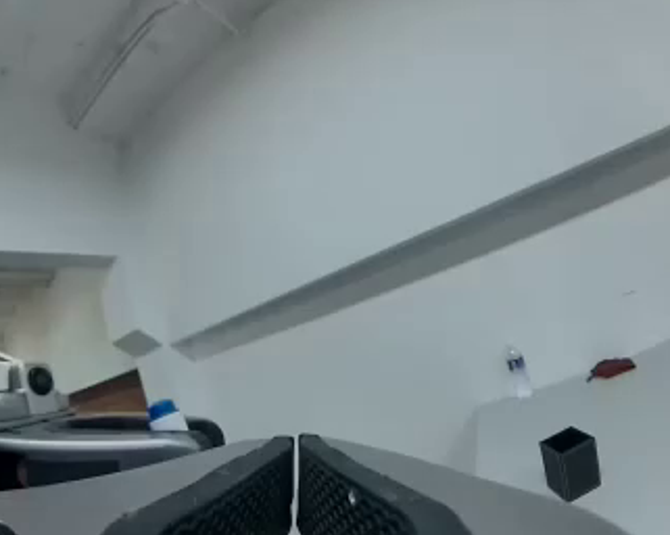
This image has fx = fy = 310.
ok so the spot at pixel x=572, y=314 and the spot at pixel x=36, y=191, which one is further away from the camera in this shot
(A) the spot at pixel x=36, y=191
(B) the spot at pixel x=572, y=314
A

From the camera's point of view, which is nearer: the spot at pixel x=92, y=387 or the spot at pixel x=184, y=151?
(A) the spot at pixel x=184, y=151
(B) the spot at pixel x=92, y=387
A

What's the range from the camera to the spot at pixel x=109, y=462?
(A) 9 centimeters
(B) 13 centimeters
A

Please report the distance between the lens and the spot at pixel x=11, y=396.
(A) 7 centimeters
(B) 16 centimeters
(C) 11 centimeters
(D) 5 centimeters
C

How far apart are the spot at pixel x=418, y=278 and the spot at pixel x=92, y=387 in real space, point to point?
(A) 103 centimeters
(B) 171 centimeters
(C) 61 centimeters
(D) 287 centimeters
D

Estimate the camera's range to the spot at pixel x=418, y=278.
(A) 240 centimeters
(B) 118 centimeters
B

